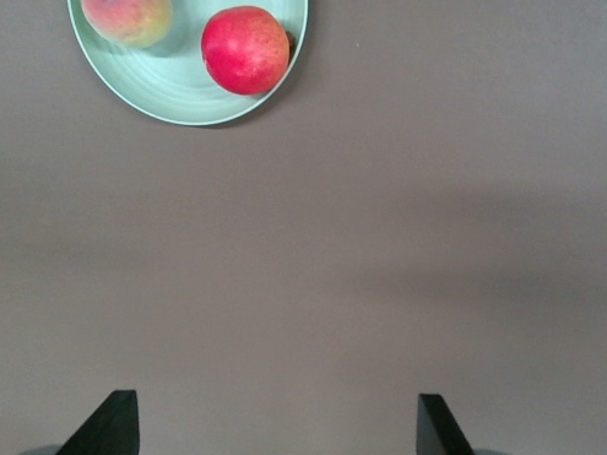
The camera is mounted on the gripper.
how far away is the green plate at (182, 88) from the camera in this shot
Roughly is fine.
49 cm
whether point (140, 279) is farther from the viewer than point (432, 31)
yes
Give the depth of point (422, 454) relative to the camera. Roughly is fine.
14 cm
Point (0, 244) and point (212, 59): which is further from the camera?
point (0, 244)
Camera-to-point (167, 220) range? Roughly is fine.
54 cm
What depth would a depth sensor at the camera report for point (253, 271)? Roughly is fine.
55 cm
